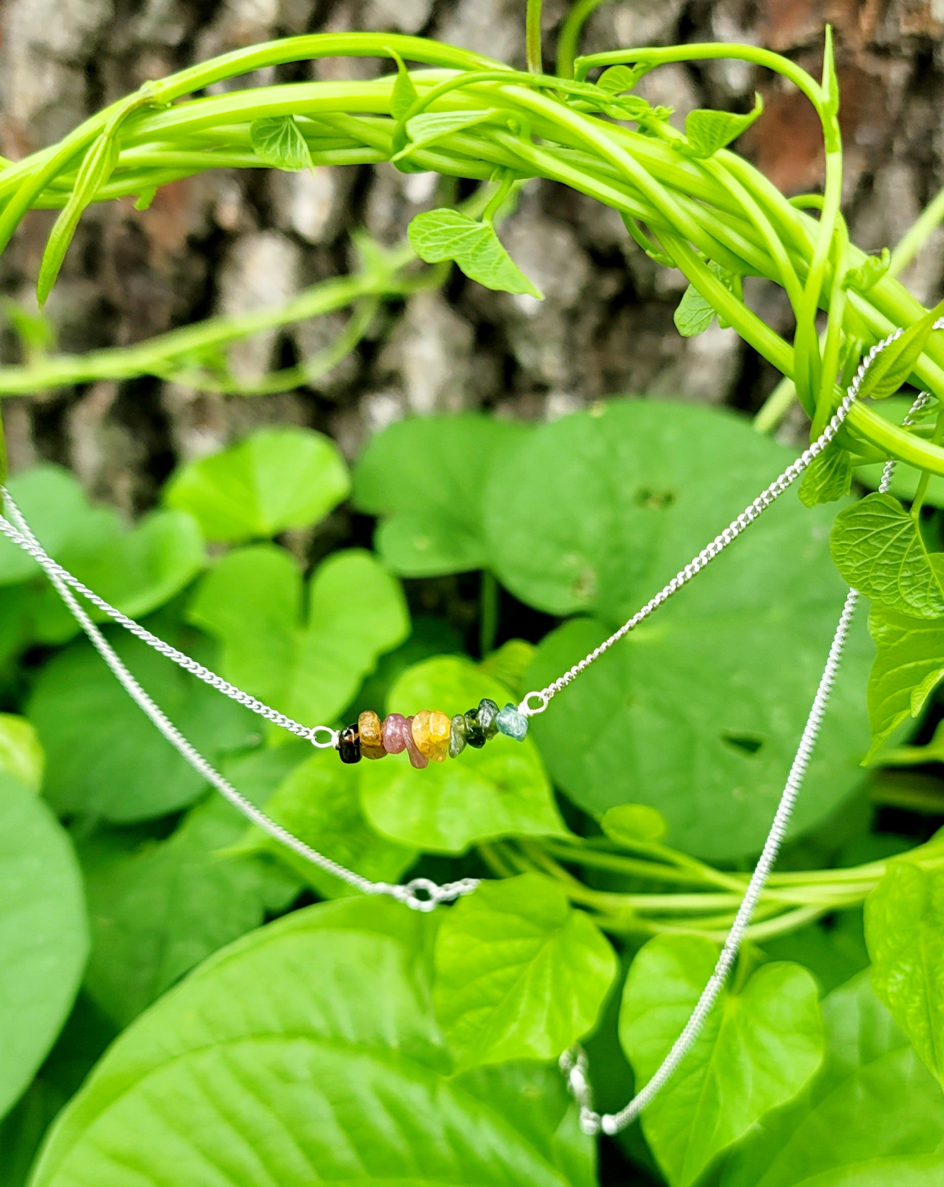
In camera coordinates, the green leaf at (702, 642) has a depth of 242mm.
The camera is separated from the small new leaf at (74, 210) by 138mm.
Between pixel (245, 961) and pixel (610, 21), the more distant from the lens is pixel (610, 21).
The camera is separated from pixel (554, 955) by 195mm.
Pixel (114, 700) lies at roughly 274mm from the camera.
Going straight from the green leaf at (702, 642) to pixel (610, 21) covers 122mm.
